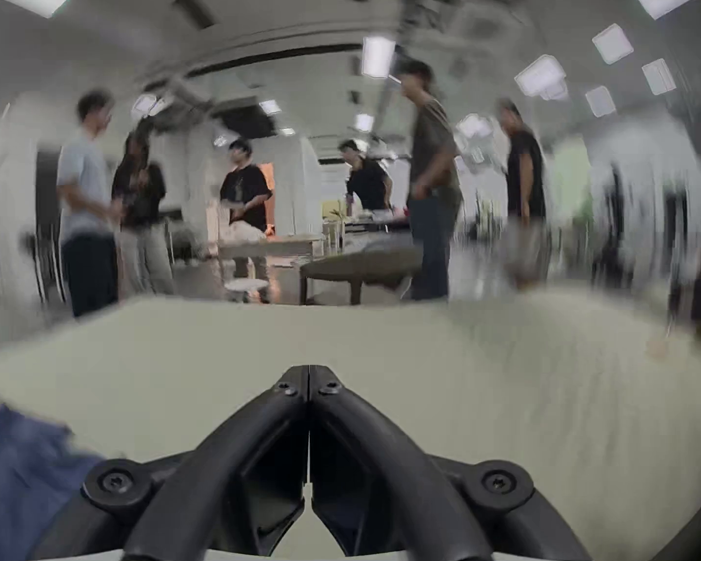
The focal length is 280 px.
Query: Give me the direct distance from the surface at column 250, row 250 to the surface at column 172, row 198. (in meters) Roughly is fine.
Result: It's about 5.25 m.
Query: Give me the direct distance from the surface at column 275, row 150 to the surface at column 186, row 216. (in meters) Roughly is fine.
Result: It's about 2.85 m.
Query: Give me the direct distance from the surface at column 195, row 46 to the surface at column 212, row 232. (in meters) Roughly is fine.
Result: It's about 4.73 m.
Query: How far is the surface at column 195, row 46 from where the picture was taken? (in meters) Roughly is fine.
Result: About 4.07 m.
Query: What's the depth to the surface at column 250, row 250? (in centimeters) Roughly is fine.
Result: The surface at column 250, row 250 sits about 199 cm away.
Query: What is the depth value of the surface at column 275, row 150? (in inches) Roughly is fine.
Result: It's about 250 in away.
